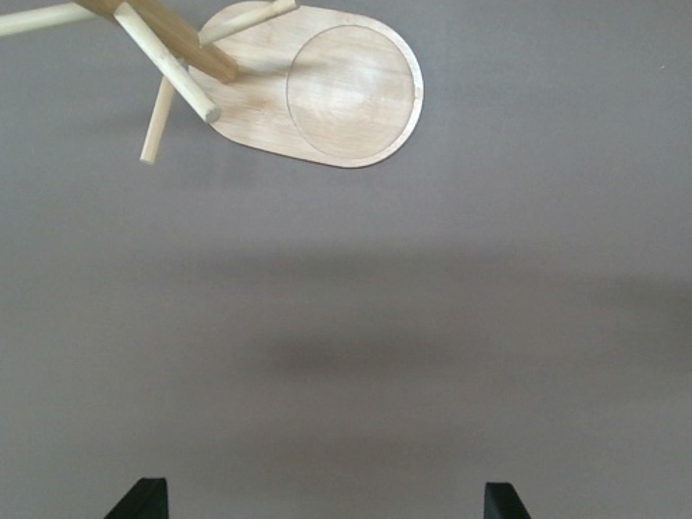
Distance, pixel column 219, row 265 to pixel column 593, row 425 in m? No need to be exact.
~0.44 meters
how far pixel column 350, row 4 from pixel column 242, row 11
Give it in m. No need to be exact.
0.10 meters or so.
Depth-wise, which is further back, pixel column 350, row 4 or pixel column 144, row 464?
Pixel column 144, row 464 is further.
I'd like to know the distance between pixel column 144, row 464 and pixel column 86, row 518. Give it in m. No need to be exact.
About 0.10 meters, straight-line.
